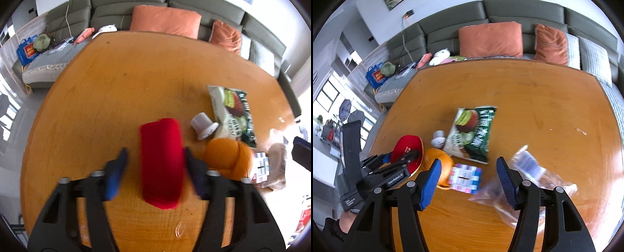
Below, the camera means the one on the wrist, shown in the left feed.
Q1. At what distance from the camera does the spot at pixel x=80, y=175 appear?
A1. About 11.3 cm

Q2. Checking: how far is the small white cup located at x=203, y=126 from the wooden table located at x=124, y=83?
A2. About 13.4 cm

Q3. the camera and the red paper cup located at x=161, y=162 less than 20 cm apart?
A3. Yes

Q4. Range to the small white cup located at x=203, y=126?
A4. About 13.1 cm

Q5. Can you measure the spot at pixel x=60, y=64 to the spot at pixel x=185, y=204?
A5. About 99.3 cm

